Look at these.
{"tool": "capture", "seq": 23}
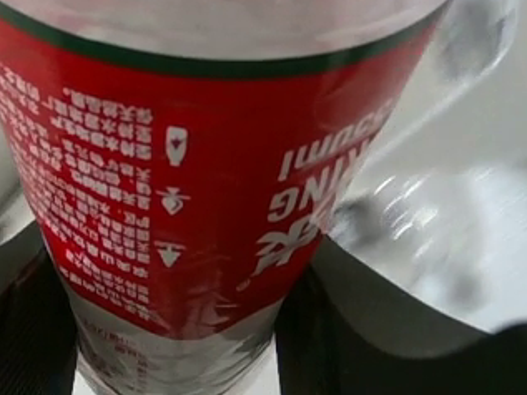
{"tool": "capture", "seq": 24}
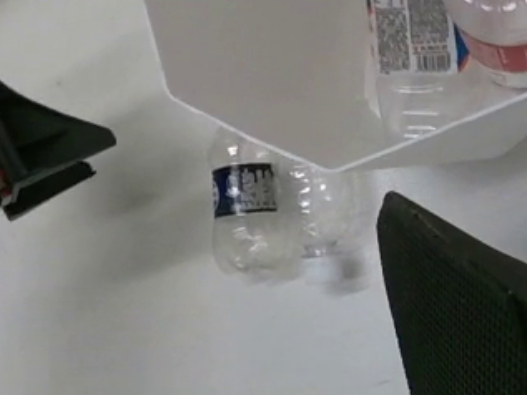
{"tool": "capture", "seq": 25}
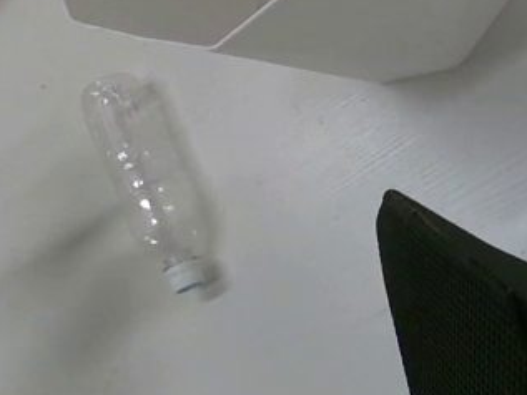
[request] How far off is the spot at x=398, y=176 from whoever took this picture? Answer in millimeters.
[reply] 518
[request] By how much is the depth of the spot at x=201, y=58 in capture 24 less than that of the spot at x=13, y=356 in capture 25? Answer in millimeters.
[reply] 419
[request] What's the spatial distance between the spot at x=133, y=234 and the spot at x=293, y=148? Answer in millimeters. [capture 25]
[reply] 195
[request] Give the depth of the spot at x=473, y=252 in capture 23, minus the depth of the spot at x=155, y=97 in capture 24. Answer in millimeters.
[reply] -87
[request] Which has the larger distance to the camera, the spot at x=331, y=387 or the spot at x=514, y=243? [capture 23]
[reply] spot at x=514, y=243
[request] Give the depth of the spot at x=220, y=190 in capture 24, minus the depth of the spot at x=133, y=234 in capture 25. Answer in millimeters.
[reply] -104
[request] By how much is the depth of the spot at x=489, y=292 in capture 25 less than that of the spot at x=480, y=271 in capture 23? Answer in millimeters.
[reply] 454
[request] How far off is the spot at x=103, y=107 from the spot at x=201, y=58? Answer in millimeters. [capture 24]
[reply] 378
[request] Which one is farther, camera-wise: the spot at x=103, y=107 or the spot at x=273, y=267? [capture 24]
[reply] spot at x=103, y=107
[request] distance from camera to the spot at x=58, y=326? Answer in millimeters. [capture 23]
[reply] 110
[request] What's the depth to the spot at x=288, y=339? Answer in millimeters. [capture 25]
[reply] 566
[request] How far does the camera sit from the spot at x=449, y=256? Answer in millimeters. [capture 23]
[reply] 566
